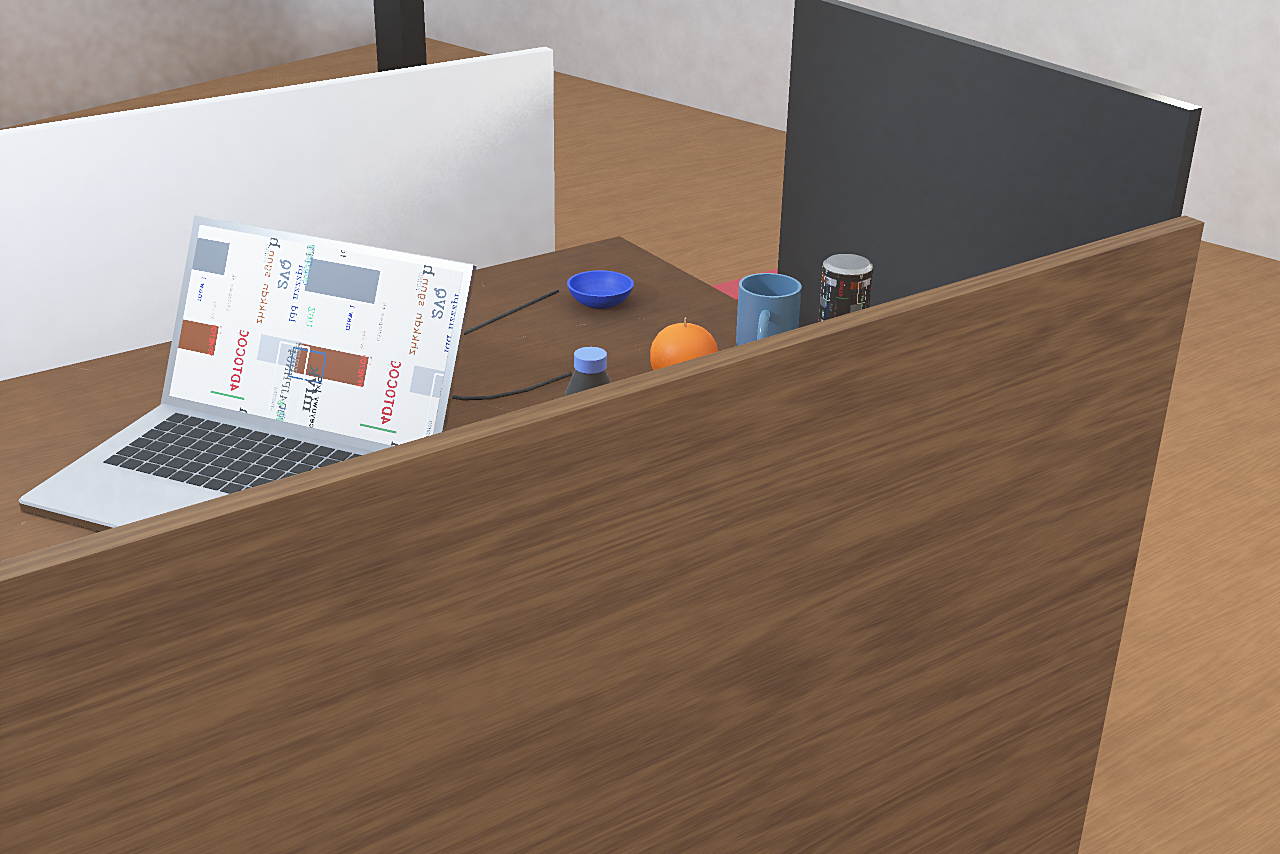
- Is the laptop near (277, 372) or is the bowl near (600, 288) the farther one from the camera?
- the bowl
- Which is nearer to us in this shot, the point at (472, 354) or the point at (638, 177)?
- the point at (472, 354)
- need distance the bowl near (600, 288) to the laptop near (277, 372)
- 0.48 m
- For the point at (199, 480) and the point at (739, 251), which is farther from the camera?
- the point at (739, 251)
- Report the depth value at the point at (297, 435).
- 1.52 m
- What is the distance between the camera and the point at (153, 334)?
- 1.92 m
